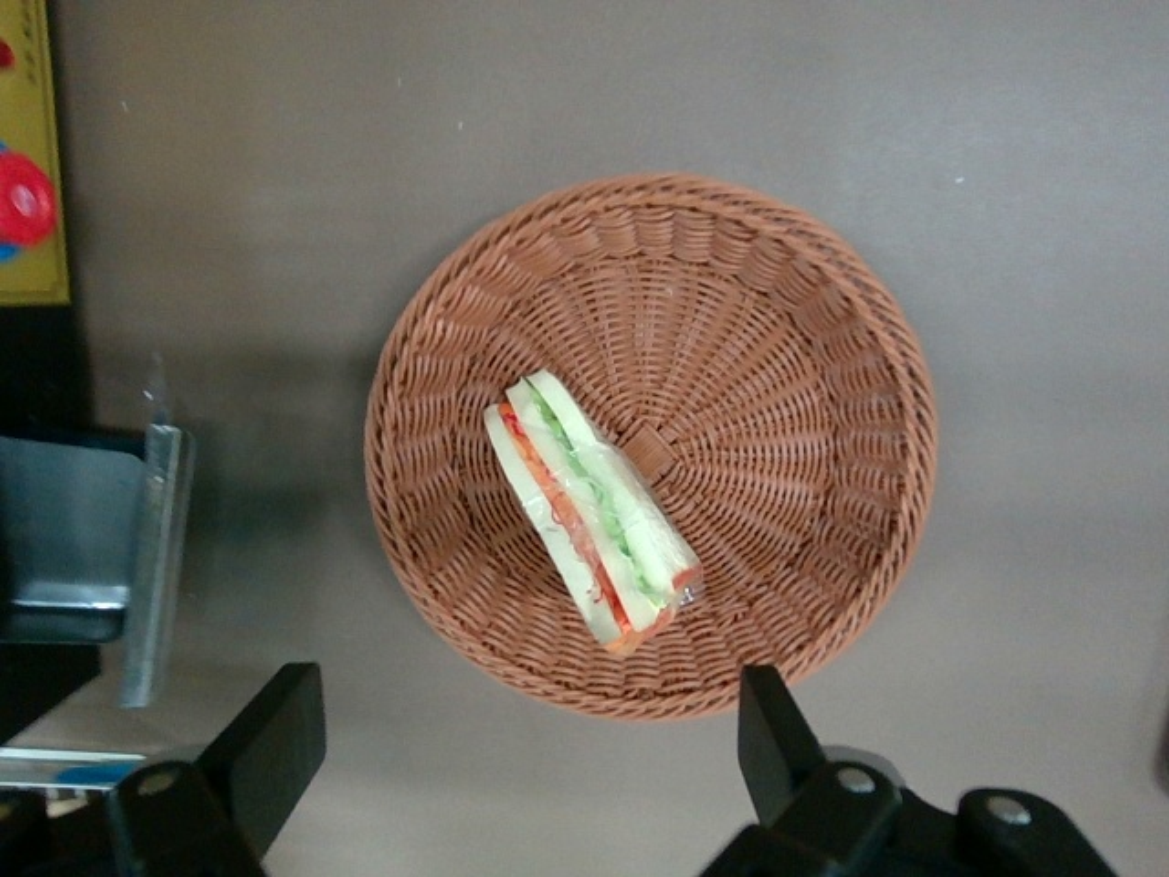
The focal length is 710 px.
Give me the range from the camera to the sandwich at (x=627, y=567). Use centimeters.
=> 31.7 centimeters
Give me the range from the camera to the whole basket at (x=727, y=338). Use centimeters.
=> 38.4 centimeters
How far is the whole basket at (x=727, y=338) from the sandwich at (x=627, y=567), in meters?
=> 0.143 meters
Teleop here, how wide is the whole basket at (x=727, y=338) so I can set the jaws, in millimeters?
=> 289 millimeters
